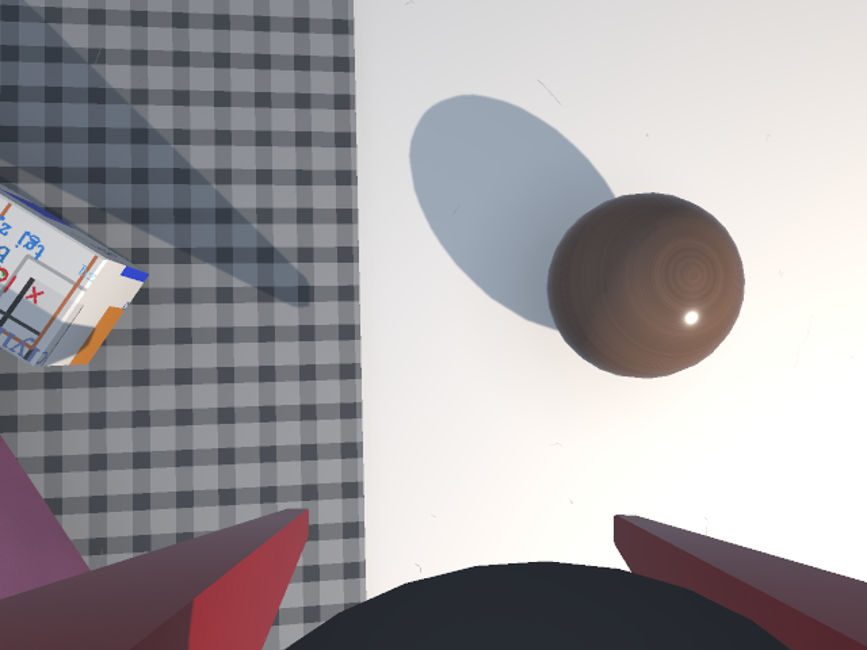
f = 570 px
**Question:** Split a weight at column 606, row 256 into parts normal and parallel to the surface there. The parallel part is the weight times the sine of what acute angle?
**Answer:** 49°

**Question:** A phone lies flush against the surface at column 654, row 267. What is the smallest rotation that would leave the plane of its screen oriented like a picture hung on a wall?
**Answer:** 67°

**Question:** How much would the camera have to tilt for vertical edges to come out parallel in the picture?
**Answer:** 83°

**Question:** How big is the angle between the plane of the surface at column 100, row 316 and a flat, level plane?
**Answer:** 90°

